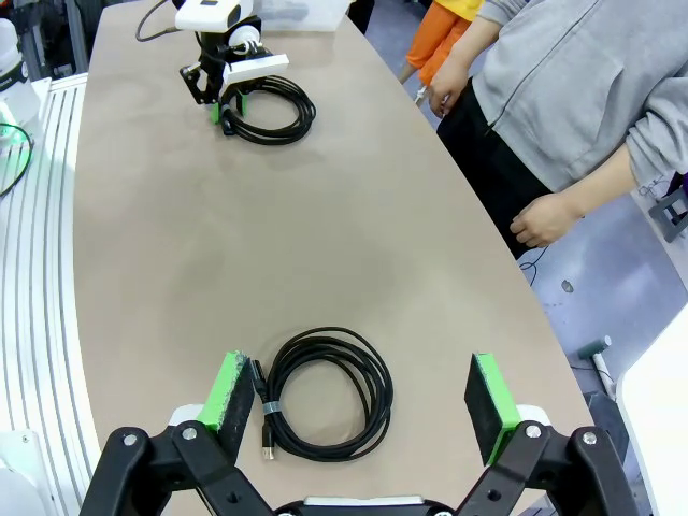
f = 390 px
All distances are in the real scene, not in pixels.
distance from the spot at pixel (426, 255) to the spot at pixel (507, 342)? It's about 16.4 cm.
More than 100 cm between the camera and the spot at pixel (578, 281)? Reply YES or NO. YES
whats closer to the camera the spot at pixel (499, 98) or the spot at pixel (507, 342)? Should be the spot at pixel (507, 342).
